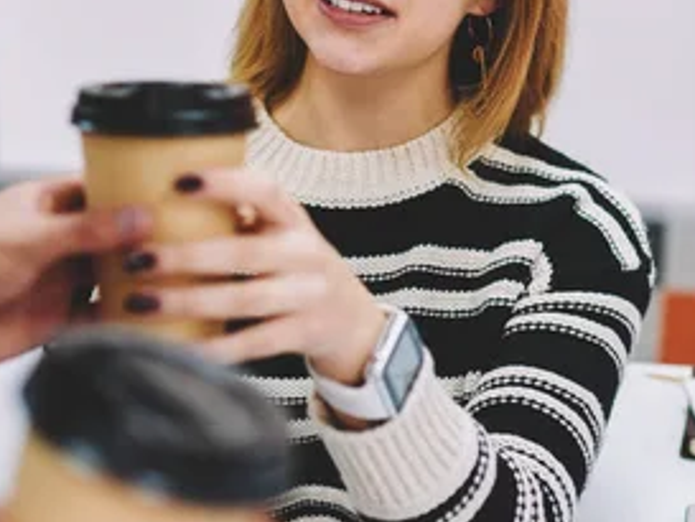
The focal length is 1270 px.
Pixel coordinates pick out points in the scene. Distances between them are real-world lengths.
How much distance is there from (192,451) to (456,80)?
0.96 m

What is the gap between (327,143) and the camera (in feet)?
4.20

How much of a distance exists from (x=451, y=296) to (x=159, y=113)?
608 millimetres

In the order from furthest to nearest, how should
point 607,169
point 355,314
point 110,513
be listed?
point 607,169 > point 355,314 > point 110,513

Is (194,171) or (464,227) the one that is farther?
(464,227)

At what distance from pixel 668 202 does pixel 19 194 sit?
3.42 meters

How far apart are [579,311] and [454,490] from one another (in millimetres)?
275

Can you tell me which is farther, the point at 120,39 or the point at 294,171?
the point at 120,39

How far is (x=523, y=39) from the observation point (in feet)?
4.13

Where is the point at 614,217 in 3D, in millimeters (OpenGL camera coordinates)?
(247, 40, -1179)

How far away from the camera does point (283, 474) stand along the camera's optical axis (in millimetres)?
454

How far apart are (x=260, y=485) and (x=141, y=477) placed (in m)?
0.04

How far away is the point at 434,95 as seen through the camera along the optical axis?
1293mm

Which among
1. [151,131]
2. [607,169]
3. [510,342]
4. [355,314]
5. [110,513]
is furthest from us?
[607,169]

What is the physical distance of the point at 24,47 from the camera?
4.20 m

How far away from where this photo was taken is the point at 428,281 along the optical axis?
121cm

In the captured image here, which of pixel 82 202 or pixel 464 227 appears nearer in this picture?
pixel 82 202

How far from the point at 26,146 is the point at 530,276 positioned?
135 inches

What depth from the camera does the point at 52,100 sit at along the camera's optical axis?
4252mm

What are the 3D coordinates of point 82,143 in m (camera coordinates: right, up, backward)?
(-0.14, 0.06, -0.67)

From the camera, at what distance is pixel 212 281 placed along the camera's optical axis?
2.25 ft

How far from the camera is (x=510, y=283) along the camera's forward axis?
1.17m

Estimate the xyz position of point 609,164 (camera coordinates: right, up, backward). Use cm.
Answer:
(82, 31, -401)
